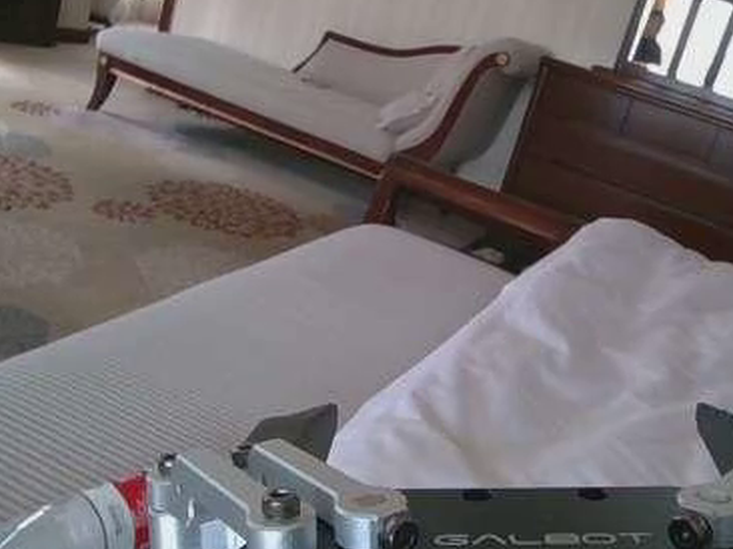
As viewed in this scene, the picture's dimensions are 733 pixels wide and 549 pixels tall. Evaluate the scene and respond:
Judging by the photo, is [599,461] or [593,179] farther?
[593,179]

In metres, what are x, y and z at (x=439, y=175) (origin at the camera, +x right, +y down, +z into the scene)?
(0.174, -0.233, 1.842)

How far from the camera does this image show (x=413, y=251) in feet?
5.548

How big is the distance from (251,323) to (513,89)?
7.693 ft

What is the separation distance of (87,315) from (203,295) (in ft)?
2.875

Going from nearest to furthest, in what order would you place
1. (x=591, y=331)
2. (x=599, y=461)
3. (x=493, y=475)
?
(x=493, y=475) < (x=599, y=461) < (x=591, y=331)

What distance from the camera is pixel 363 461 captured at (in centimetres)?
55.8

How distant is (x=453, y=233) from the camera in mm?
3370

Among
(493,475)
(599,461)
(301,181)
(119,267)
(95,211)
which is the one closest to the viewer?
(493,475)

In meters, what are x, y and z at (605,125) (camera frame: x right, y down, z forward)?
(0.962, -0.601, 3.059)

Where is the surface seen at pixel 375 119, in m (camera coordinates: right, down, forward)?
(0.044, -0.657, 3.337)

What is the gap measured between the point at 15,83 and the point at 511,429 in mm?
3676

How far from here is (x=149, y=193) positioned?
114.23 inches

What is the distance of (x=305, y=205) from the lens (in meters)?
3.250

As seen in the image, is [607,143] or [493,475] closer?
[493,475]

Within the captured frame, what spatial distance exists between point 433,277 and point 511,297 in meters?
0.576

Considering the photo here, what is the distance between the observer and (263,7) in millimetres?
4083

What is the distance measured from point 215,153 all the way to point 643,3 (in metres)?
2.006

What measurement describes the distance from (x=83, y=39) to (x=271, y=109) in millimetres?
2243

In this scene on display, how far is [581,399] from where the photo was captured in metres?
0.797

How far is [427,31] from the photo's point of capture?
375.6cm

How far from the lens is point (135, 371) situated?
988mm

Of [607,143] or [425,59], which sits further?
[425,59]
